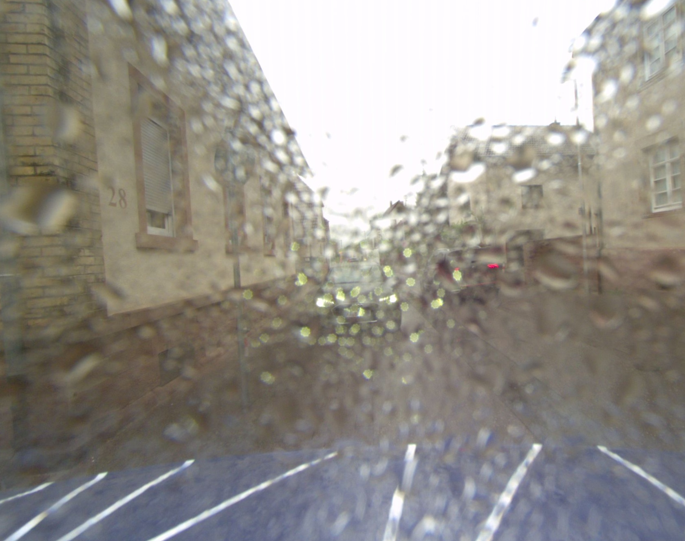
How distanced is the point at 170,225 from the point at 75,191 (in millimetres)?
1955

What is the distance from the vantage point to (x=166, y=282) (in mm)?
5275

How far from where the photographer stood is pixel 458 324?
8.82 metres

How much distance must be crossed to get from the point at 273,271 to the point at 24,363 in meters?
7.85

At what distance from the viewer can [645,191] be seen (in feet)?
23.6

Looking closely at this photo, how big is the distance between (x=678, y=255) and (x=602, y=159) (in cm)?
353

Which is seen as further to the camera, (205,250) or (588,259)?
(588,259)

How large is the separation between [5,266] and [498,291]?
895cm

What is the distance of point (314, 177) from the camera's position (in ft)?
50.5

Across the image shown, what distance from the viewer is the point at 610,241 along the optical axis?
8.60 m

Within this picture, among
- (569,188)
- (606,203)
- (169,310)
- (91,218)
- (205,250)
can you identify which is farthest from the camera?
(569,188)

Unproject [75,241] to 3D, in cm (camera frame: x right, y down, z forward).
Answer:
(-223, -26, 374)

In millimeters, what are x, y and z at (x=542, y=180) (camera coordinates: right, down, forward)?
(11368, -5095, 19092)

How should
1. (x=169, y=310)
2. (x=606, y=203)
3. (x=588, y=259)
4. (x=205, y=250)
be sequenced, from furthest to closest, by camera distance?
(x=588, y=259) → (x=606, y=203) → (x=205, y=250) → (x=169, y=310)

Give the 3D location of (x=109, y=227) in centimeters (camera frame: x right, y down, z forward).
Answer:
(-225, -44, 426)

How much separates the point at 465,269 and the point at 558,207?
13.7 m

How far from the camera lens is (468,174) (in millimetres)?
22307

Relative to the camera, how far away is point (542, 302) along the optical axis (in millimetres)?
9632

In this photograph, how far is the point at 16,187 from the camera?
334 cm

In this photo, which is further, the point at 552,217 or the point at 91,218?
the point at 552,217

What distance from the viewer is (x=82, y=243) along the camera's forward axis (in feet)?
12.4

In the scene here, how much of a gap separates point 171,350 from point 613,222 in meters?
9.88

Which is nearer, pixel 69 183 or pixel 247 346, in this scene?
pixel 69 183
